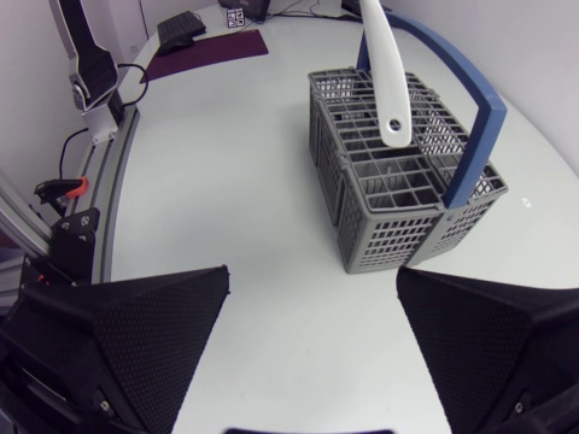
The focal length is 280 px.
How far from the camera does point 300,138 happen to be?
0.41m

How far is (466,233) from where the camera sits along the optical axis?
24.7cm

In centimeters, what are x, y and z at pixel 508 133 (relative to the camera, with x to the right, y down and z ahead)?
(45.7, -17.3, 42.1)

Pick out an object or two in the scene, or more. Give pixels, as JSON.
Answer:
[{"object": "slim white plastic utensil", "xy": [381, 72]}]

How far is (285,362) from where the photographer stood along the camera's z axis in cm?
23.7

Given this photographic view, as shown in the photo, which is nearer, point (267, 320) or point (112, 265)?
point (267, 320)

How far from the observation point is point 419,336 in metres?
0.08

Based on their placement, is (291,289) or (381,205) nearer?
(381,205)

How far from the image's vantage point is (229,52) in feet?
2.07

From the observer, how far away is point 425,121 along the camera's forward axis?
0.25 meters

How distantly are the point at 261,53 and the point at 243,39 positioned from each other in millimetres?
160

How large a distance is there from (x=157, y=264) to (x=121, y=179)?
0.573ft

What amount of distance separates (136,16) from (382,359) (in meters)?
2.81

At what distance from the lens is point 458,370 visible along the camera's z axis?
0.177ft

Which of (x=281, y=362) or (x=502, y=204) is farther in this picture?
(x=502, y=204)

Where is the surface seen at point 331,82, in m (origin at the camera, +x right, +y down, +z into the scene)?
(0.046, -0.157, 0.291)

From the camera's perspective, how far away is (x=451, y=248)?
0.29 m

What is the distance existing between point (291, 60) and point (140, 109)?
367 mm
